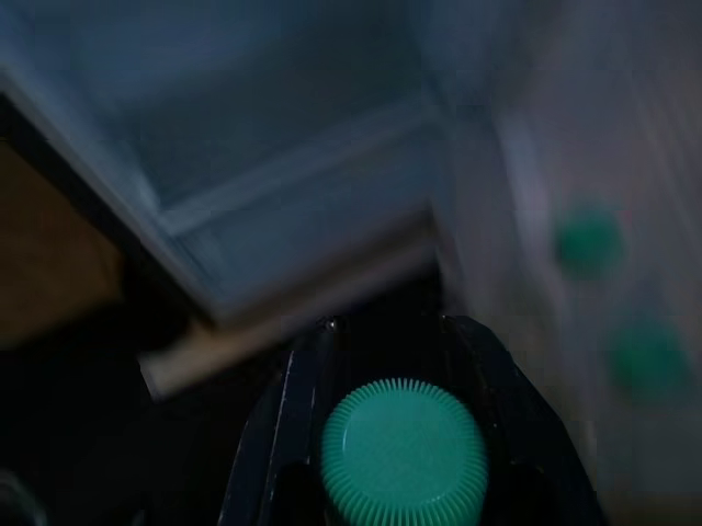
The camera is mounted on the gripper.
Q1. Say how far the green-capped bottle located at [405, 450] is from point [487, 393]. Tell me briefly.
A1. 1.8 centimeters or so.

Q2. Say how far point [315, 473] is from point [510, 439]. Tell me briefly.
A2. 3.4 centimeters or so.

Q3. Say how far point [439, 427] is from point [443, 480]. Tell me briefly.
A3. 0.8 centimeters or so.

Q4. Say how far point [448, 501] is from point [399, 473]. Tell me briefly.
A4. 0.9 centimeters or so.

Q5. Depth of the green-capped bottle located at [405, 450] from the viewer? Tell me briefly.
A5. 7.2 centimeters.

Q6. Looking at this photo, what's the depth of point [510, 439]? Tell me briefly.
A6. Estimated at 7.6 centimeters.

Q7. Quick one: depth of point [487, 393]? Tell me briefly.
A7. About 7.8 centimeters.

